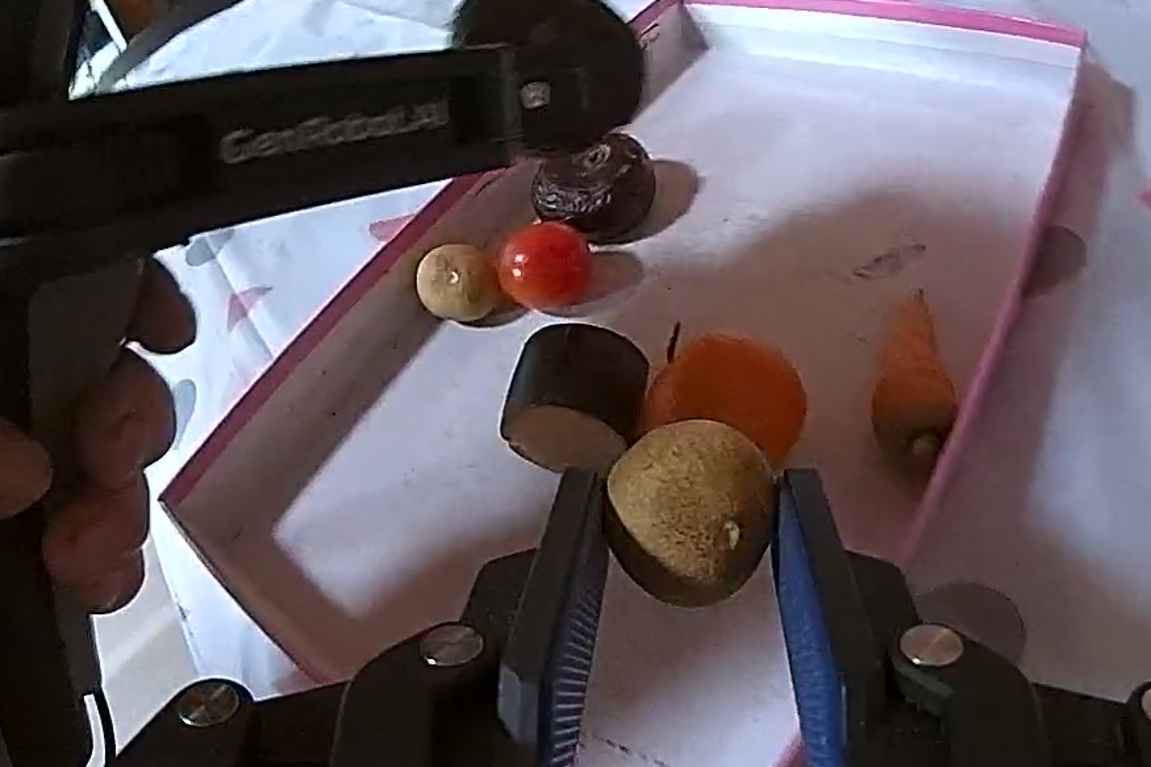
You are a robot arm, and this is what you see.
After applying np.flipud to the image, which would appear lower, the red tomato-like fruit at pixel (545,265) or the brown kiwi-like fruit at pixel (691,515)?
Answer: the red tomato-like fruit
If the wrist camera rolled 180 degrees about its lens axis, on which side of the small tan fruit at pixel (455,283) would the brown kiwi-like fruit at pixel (691,515) appear, left or right?
Answer: left
Comparing closeness to the camera, which of these claims is accurate: the small tan fruit at pixel (455,283) is nearer or the brown kiwi-like fruit at pixel (691,515) is nearer?
Answer: the brown kiwi-like fruit is nearer
Taking image rows numbered from the bottom, is the row of the brown kiwi-like fruit at pixel (691,515) minus the row of the small tan fruit at pixel (455,283) positive or negative?
Answer: negative
